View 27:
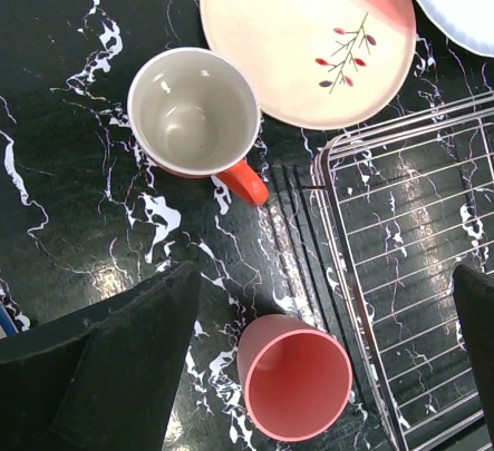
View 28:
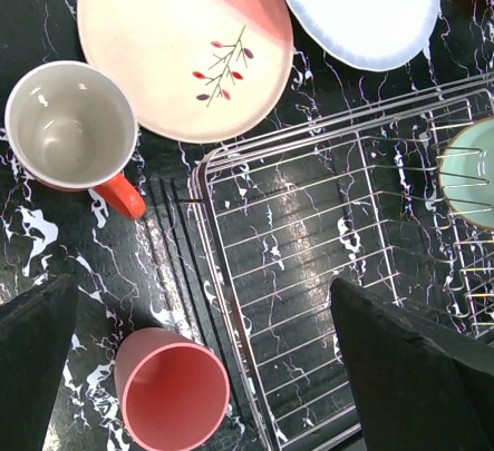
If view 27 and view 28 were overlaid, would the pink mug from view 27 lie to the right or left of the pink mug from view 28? Right.
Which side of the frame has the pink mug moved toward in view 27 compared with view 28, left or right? Right.
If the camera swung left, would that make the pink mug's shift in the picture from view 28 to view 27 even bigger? Yes.
